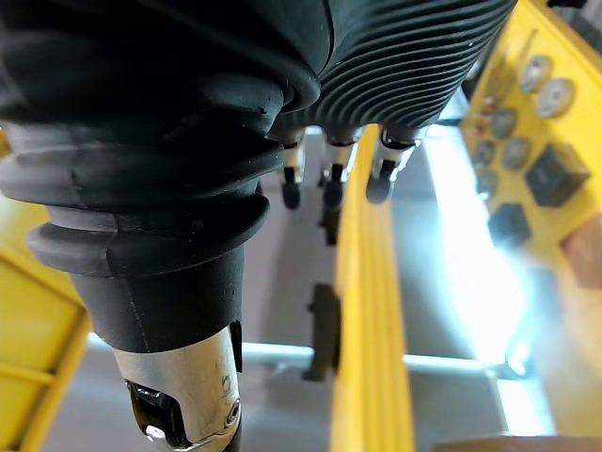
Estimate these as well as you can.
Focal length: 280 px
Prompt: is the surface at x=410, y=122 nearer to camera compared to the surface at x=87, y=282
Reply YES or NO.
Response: NO

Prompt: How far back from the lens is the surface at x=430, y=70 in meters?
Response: 0.089 meters

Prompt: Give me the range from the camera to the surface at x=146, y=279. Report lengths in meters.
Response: 0.070 meters

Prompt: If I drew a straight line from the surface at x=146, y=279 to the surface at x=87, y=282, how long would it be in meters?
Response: 0.014 meters

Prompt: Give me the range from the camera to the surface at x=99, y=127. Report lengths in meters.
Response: 0.052 meters

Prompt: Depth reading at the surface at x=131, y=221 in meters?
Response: 0.062 meters

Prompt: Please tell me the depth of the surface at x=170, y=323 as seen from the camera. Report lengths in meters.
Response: 0.079 meters

